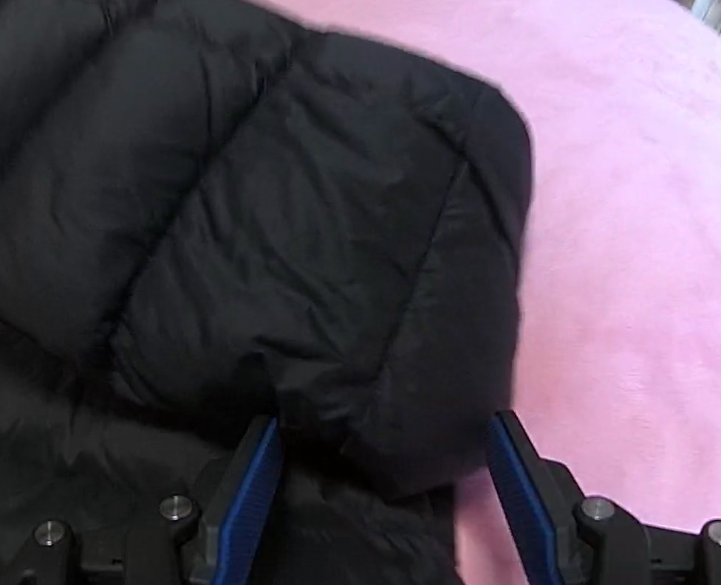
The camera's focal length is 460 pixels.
Locate the jacket with one point.
=> (251, 251)
